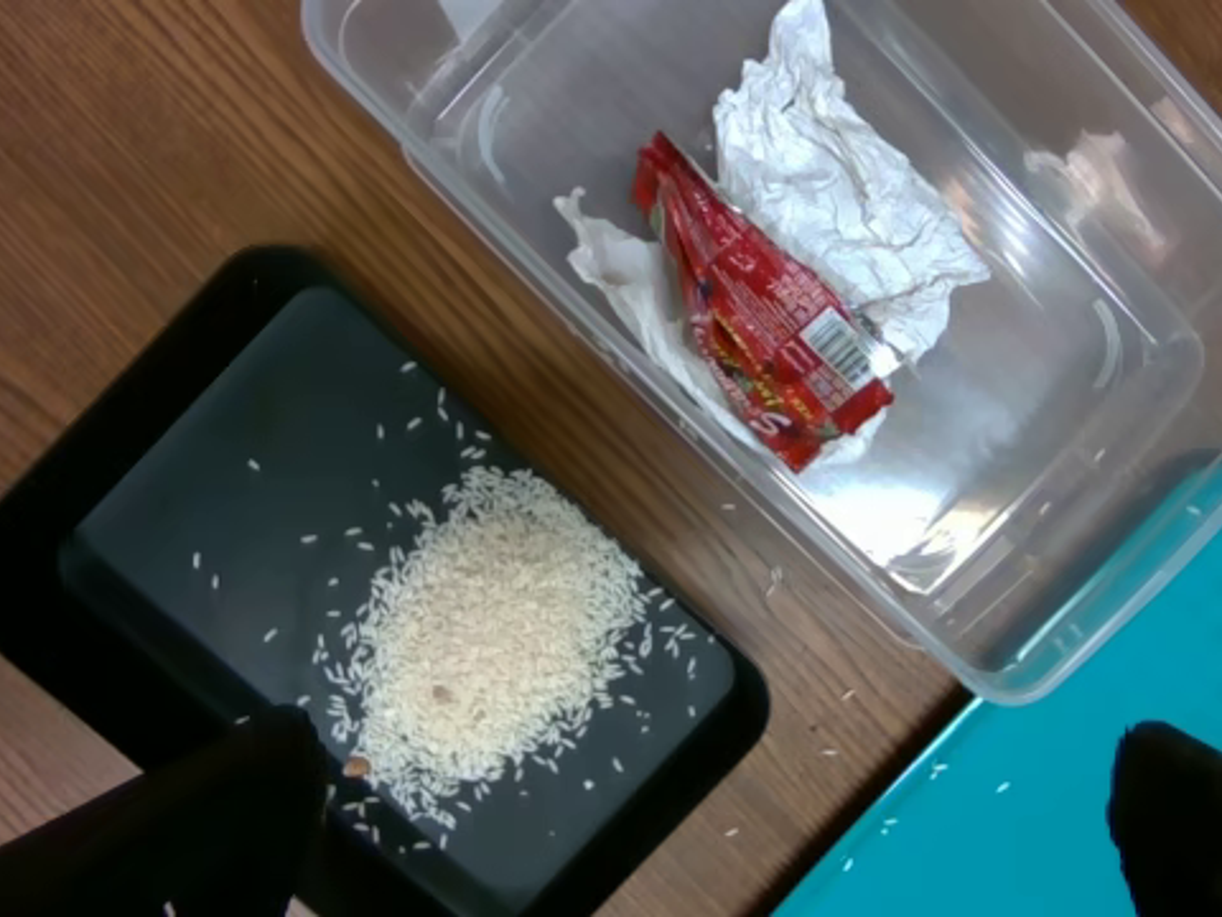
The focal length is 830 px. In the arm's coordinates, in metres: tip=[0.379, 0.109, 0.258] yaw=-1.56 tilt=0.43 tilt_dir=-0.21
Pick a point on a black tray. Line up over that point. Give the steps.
Black tray: pixel (222, 459)
Spot straight below the gripper: (656, 516)
Offset right in the picture ≈ -0.179 m
Offset up in the picture ≈ 0.024 m
Picture right, in the arm's axes = (cos(yaw), sin(yaw)) = (cos(-1.56), sin(-1.56)) = (0.011, -1.000)
Picture up, in the arm's axes = (-sin(yaw), cos(yaw)) = (1.000, 0.011)
Move = offset right × picture right + offset up × picture up = -0.179 × (0.011, -1.000) + 0.024 × (1.000, 0.011) = (0.022, 0.179) m
New position = tip + move = (0.379, 0.109) + (0.022, 0.179) = (0.401, 0.288) m
Length of the move = √(0.022² + 0.179²) = 0.180 m
Lined up before moving (within 0.02 m)? 0.180 ≥ 0.02, so no
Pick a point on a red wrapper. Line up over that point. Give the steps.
Red wrapper: pixel (782, 342)
Spot straight below the gripper: (656, 516)
Offset right in the picture ≈ 0.047 m
Offset up in the picture ≈ 0.071 m
Picture right, in the arm's axes = (cos(yaw), sin(yaw)) = (cos(-1.56), sin(-1.56)) = (0.011, -1.000)
Picture up, in the arm's axes = (-sin(yaw), cos(yaw)) = (1.000, 0.011)
Move = offset right × picture right + offset up × picture up = 0.047 × (0.011, -1.000) + 0.071 × (1.000, 0.011) = (0.072, -0.046) m
New position = tip + move = (0.379, 0.109) + (0.072, -0.046) = (0.451, 0.063) m
Length of the move = √(0.072² + (-0.046)²) = 0.085 m
Lined up before moving (within 0.02 m)? 0.085 ≥ 0.02, so no
